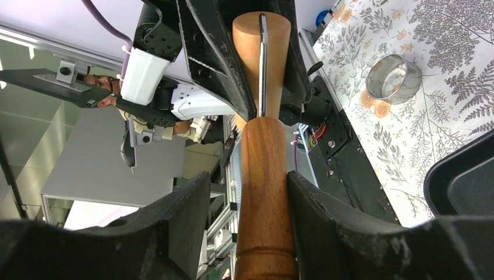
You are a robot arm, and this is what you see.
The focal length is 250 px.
In the camera image, which side of the gripper is the black tray located at column 458, row 183 on: left or right?
Answer: right
Relative to the camera, is the black tray located at column 458, row 183 closer or farther than the rolling pin located at column 266, row 254?
Answer: farther
Which direction, right or left, would a robot push the rolling pin located at column 266, row 254 to get it to the black tray located at column 458, row 183?
Answer: right
